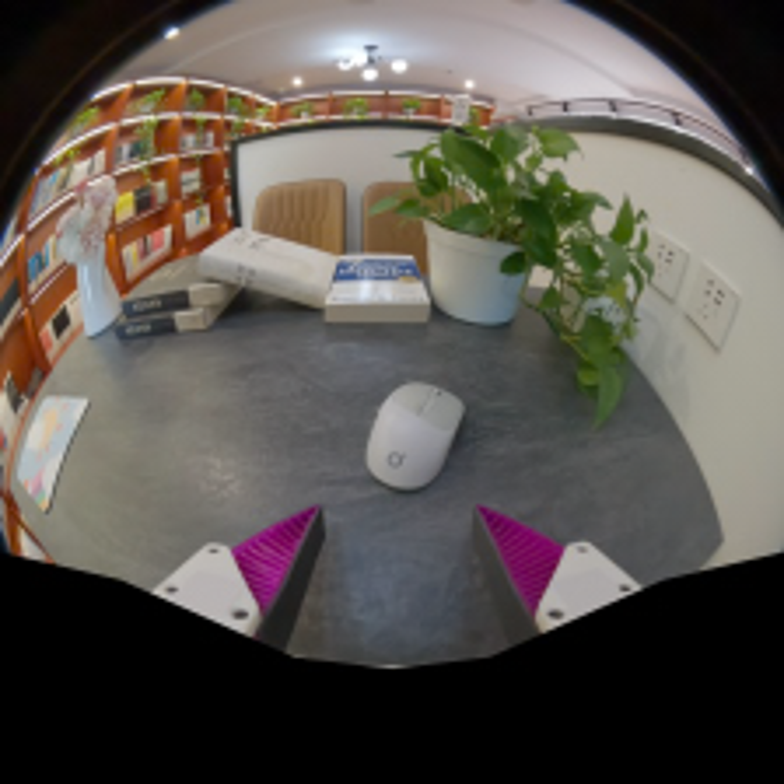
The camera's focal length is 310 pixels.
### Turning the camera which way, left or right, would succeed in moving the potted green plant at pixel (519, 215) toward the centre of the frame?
Right

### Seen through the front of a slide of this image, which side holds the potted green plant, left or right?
Right

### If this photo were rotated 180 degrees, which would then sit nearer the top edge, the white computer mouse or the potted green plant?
The white computer mouse

